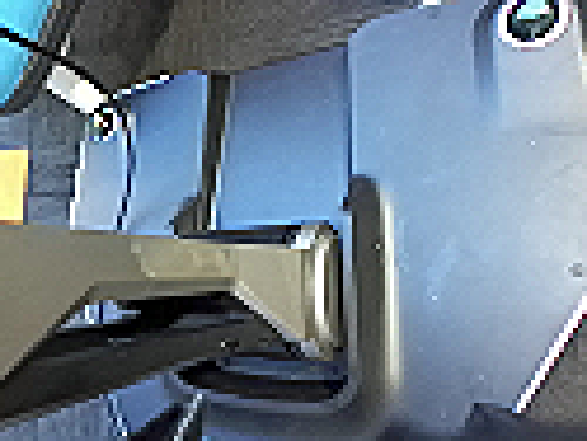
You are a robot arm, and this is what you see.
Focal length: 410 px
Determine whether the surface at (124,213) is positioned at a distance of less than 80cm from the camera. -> yes
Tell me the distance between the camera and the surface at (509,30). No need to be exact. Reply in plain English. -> 40cm or so.
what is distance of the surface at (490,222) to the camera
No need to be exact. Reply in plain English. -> Close to 38cm.
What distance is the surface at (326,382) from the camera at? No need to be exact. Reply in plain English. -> Estimated at 42cm.
